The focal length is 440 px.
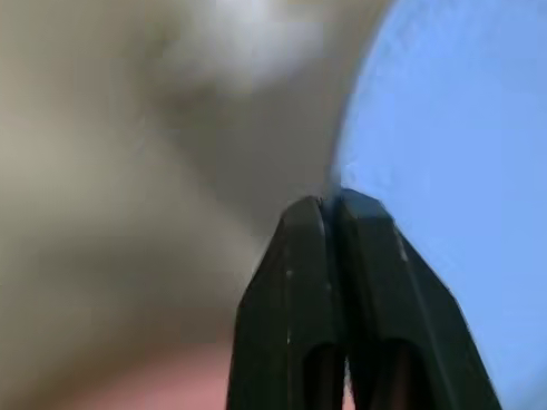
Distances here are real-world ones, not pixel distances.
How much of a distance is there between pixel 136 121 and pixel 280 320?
0.10 meters

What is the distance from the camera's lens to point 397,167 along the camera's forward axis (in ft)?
0.40

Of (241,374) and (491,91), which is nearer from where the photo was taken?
(241,374)

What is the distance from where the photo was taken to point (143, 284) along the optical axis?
0.14 meters

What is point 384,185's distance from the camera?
0.383 ft

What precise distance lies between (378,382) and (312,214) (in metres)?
0.03

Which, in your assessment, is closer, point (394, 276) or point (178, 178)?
point (394, 276)

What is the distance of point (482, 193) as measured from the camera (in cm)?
14.2

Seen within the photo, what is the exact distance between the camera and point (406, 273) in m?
0.07

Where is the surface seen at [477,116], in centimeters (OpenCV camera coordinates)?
(6.7, -2.9, 14.1)

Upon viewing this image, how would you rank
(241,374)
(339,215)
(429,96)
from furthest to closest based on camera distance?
(429,96) > (339,215) > (241,374)

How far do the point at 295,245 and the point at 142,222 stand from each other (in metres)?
0.08

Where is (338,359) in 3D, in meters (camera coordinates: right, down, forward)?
(0.009, 0.022, 0.062)

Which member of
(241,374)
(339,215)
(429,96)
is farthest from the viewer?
(429,96)

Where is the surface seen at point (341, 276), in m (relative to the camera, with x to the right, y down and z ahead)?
(0.012, 0.012, 0.077)

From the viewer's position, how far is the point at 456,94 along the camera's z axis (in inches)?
5.34

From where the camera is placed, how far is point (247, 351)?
6.1 cm

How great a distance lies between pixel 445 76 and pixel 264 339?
0.11m

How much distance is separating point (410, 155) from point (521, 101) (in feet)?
0.20

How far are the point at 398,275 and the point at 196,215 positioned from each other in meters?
0.10

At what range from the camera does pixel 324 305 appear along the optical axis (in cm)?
6.4

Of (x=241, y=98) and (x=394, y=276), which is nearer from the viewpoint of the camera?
(x=394, y=276)

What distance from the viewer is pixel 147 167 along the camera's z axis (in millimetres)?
145
